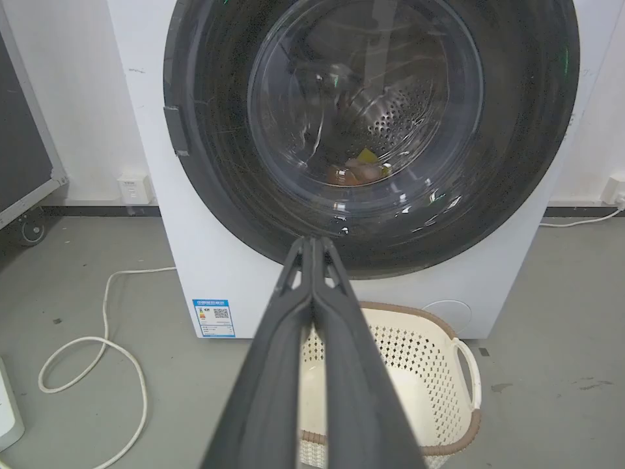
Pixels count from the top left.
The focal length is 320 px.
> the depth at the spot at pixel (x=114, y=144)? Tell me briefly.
The spot at pixel (x=114, y=144) sits 1030 millimeters from the camera.
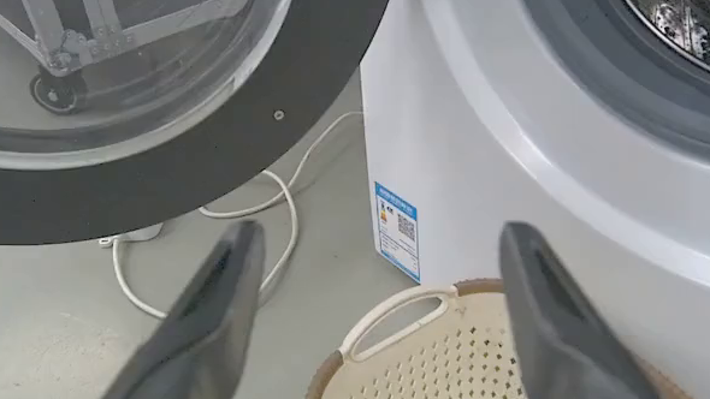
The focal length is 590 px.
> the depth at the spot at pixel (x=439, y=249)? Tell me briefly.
The spot at pixel (x=439, y=249) sits 613 millimeters from the camera.
